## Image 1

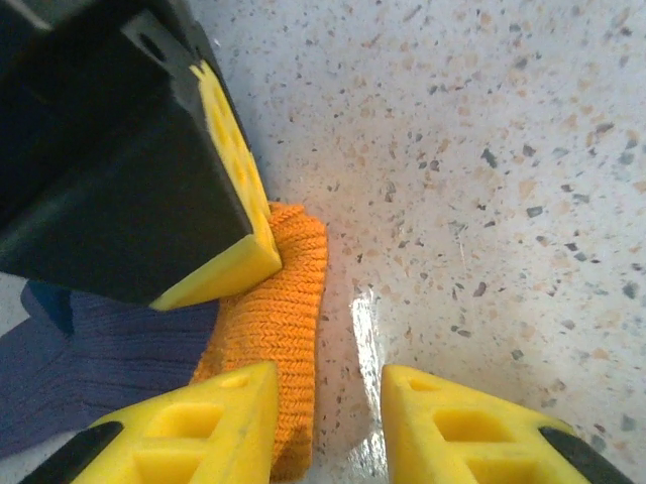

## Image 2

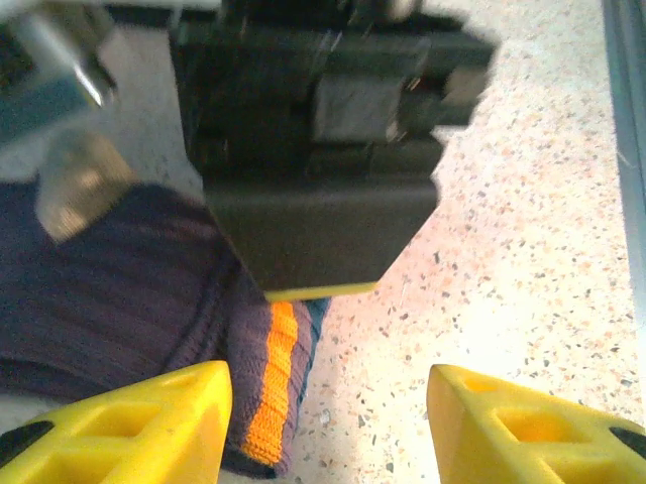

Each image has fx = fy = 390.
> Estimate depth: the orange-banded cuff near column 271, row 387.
4.3 inches
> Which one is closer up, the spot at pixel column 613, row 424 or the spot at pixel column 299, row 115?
the spot at pixel column 613, row 424
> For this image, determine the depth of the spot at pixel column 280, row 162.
3.7 inches
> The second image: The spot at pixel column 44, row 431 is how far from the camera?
2.4 inches
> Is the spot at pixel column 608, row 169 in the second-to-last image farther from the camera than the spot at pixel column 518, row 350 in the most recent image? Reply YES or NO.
NO
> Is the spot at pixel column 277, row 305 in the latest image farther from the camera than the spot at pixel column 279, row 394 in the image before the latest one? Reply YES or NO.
YES
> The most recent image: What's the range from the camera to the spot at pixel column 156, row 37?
8.8 inches
